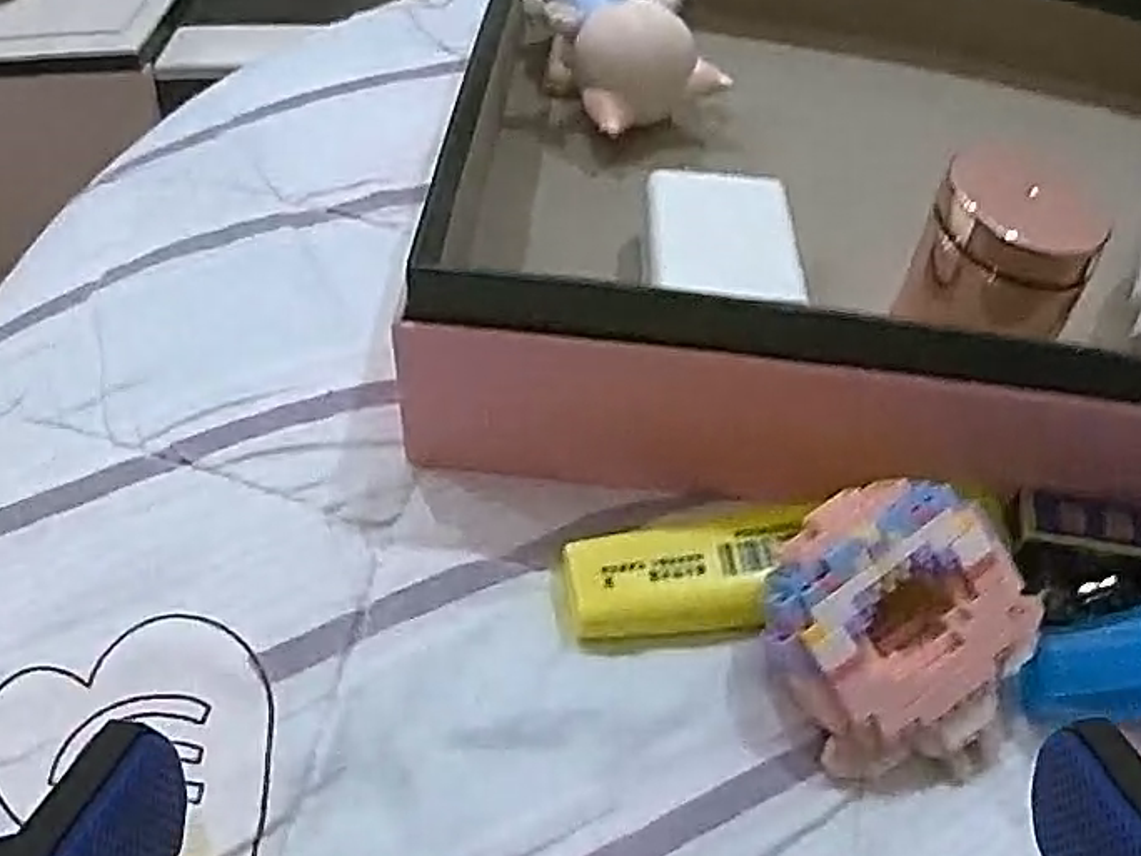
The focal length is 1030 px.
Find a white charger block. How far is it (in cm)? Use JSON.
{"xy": [721, 234], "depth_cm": 26.4}
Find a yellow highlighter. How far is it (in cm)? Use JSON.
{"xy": [674, 581], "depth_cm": 21.4}
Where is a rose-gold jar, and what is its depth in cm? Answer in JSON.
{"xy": [1008, 249], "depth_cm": 23.1}
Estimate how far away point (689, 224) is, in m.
0.265
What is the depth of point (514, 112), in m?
0.331
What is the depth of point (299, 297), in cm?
26.8
